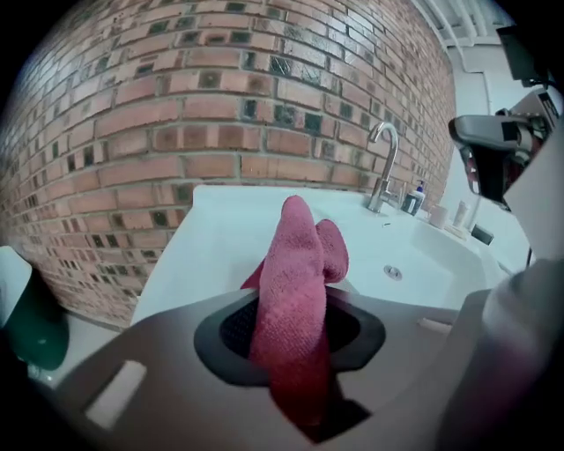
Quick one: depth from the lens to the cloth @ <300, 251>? 8.9 centimeters
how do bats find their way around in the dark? most of them use echolocation, making high-pitched calls and listening for the echoes.
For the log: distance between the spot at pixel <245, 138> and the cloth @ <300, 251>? 27.0 centimeters
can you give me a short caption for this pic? a gripper holds up a pink cloth in front of a white sink and a brick wall.
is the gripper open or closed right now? closed, gripping something
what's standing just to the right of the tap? a small bottle
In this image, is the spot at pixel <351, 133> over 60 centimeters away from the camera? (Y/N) N
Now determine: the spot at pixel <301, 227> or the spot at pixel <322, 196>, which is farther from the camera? the spot at pixel <322, 196>
